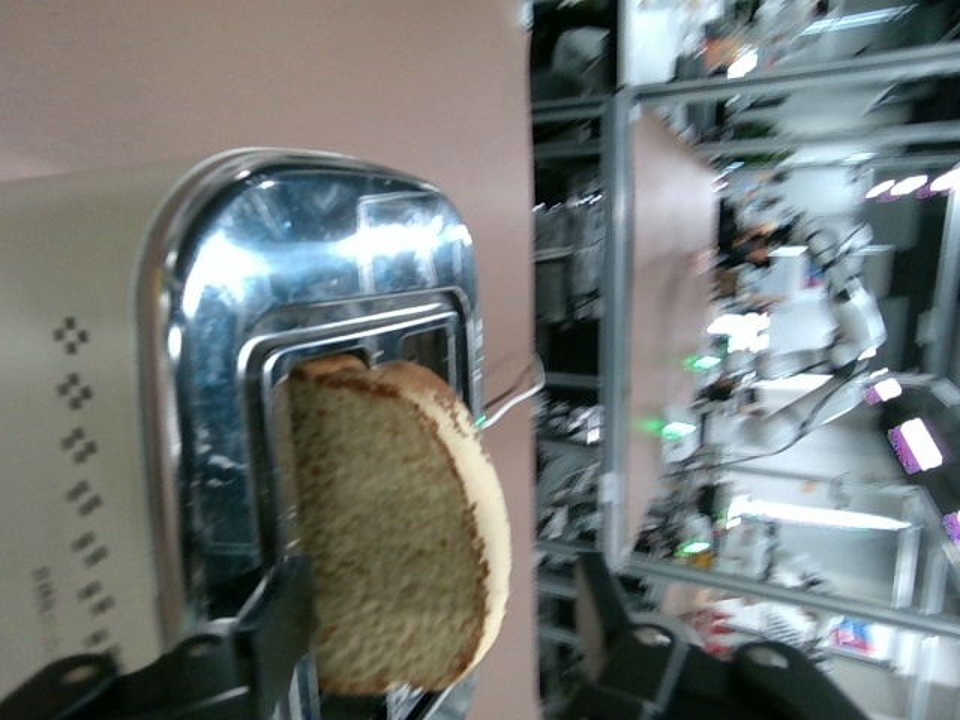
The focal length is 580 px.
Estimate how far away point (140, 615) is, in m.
0.13
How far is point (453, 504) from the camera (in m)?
0.16
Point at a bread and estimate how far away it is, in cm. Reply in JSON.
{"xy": [405, 531], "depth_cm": 16.2}
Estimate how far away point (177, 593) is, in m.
0.13
